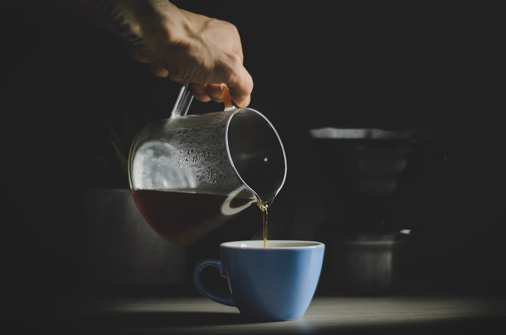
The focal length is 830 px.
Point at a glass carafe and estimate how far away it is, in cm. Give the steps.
Location: (204, 169)
Opposite edges: (133, 195), (280, 140)
Size in pixels = sqrt((280 - 133)**2 + (195 - 140)**2) = 157 px
Actual size ~ 14.1 cm
Distance = focal length * actual size / size in pixels = 830 * 14.1 / 157 = 74.5 cm
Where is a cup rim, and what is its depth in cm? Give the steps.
Location: (272, 244)
Opposite edges: (220, 244), (324, 244)
Size in pixels = 324 - 220 = 104 px
Actual size ~ 9.7 cm
Distance = focal length * actual size / size in pixels = 830 * 9.7 / 104 = 77.4 cm
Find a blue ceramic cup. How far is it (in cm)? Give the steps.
Location: (266, 277)
Opposite edges: (194, 280), (320, 273)
Size in pixels = sqrt((320 - 194)**2 + (280 - 273)**2) = 126 px
Actual size ~ 10.8 cm
Distance = focal length * actual size / size in pixels = 830 * 10.8 / 126 = 71.1 cm
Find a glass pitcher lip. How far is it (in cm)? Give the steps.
Location: (229, 155)
Opposite edges: (238, 108), (273, 198)
Size in pixels = sqrt((273 - 238)**2 + (198 - 108)**2) = 97 px
Actual size ~ 8.6 cm
Distance = focal length * actual size / size in pixels = 830 * 8.6 / 97 = 73.6 cm
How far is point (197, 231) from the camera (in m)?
0.73
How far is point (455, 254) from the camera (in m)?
1.01
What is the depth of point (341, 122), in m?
1.03
